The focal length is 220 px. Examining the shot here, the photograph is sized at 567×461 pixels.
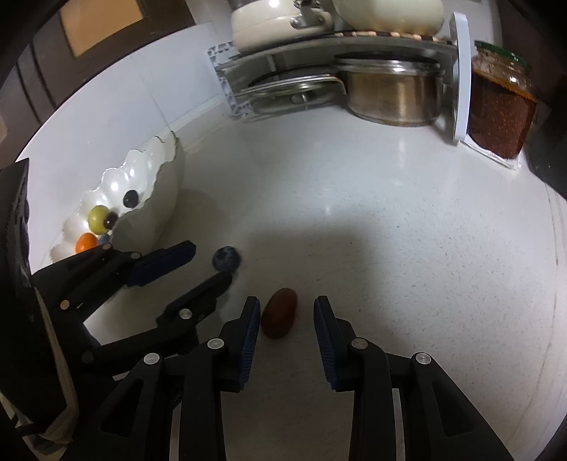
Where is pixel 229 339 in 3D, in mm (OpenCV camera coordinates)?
(-23, 39, 81)

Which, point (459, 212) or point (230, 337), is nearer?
point (230, 337)

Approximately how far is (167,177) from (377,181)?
7.73 inches

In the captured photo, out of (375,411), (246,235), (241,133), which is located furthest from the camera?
(241,133)

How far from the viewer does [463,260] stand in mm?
119

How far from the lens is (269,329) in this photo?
12.2cm

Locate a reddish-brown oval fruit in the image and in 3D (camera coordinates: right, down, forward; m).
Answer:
[279, 317], at (-0.004, 0.043, 0.122)

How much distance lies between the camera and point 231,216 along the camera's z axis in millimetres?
206

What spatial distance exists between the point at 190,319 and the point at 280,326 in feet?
0.169

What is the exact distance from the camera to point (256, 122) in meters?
0.354

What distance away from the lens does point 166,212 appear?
192 millimetres

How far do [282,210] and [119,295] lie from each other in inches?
7.96

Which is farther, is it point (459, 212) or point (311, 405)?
point (459, 212)

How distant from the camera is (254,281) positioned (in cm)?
15.6

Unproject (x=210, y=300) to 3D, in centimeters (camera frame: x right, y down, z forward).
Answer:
(-4.6, 3.4, 12.3)

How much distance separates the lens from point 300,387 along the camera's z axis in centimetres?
10.5

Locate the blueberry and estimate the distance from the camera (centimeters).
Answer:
(227,260), 15.9 centimeters

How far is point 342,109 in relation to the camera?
30.5 cm

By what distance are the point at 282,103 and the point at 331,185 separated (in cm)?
31.4
